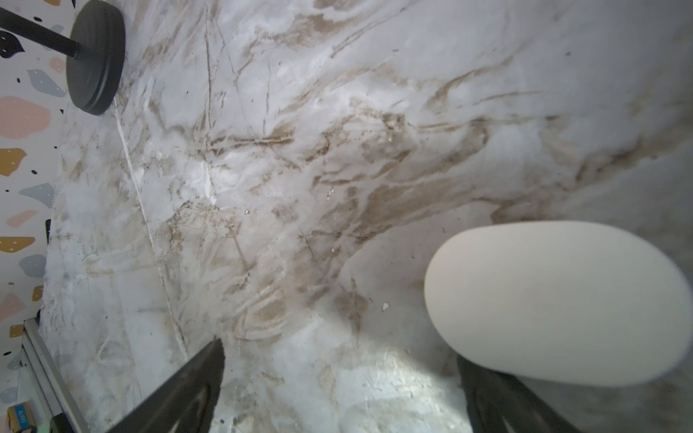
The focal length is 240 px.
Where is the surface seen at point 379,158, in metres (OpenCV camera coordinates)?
(0.019, -0.025, 0.117)

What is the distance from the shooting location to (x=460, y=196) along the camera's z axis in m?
0.10

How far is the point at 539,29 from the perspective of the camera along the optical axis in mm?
89

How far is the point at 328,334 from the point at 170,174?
0.18m

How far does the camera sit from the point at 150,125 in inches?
8.89

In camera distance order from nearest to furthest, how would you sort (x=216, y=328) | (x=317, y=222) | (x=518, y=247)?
(x=518, y=247), (x=317, y=222), (x=216, y=328)

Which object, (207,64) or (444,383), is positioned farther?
(207,64)

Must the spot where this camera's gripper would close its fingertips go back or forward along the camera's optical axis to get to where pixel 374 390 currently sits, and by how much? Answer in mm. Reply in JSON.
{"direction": "forward", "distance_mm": 20}

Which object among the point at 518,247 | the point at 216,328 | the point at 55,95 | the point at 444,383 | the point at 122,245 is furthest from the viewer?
the point at 55,95

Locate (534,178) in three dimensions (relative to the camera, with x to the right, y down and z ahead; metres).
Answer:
(0.070, -0.012, 0.088)

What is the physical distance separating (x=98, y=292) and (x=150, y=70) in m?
0.23

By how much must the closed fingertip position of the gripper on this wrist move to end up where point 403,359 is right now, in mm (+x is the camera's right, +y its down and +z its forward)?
(29, 11, 14)

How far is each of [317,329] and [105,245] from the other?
283 mm

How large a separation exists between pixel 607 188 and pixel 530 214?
2.2cm

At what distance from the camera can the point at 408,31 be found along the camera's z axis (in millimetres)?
112

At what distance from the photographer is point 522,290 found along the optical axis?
0.234ft

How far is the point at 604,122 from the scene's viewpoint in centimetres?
8.0

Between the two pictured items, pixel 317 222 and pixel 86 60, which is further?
pixel 86 60

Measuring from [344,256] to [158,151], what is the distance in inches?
7.98

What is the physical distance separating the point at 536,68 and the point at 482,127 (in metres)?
0.03

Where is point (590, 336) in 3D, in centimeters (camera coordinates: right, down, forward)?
(6.7, 3.1, 6.5)

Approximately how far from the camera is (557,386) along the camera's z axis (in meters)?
0.08

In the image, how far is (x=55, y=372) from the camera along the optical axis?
0.33 m

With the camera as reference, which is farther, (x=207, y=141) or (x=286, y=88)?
(x=207, y=141)

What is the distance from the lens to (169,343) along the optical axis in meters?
0.20

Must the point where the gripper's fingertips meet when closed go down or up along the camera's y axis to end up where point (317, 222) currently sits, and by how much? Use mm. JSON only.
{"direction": "up", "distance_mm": 46}

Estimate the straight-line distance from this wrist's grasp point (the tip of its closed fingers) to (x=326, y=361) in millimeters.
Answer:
40
